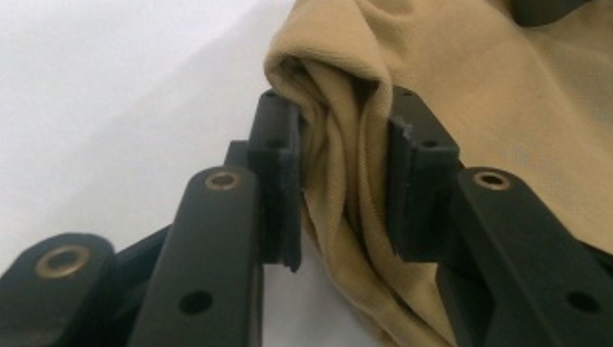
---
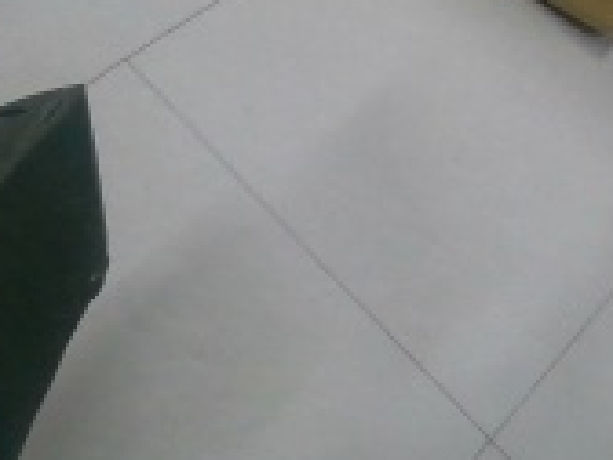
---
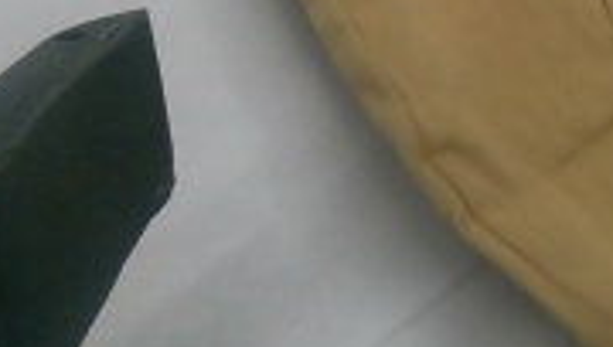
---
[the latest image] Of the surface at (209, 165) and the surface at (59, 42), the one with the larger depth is the surface at (209, 165).
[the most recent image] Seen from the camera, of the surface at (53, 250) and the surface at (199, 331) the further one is the surface at (199, 331).
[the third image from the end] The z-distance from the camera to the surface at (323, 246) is 10 centimeters.
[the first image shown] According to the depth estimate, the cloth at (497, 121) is 15 centimeters from the camera.
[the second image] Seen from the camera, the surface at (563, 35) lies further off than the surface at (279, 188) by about 3 centimeters.
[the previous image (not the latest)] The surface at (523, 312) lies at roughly 14 centimeters from the camera.
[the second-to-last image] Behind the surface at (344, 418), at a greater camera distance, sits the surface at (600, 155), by 3 centimeters.
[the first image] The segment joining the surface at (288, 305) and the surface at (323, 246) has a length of 3 centimeters.
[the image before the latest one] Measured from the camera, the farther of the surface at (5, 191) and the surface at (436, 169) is the surface at (436, 169).
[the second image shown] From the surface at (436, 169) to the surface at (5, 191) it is 9 centimeters.
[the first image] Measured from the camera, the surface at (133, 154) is 12 centimeters away.
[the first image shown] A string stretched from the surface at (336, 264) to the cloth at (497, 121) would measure 9 centimeters.
